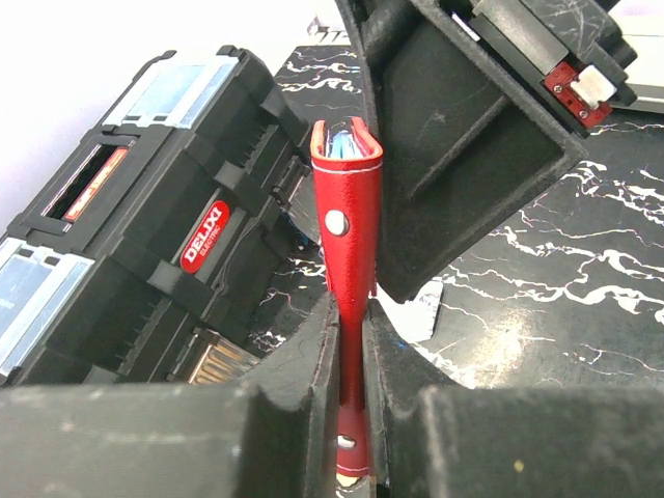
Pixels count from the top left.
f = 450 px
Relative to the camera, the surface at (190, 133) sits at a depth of 43.5 centimeters.
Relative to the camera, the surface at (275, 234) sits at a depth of 53.5 centimeters.
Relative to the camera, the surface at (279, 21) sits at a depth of 83.0 centimeters.
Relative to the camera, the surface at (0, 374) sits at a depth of 34.1 centimeters.
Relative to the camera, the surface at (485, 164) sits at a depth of 12.8 centimeters.
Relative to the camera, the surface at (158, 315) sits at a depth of 40.8 centimeters.
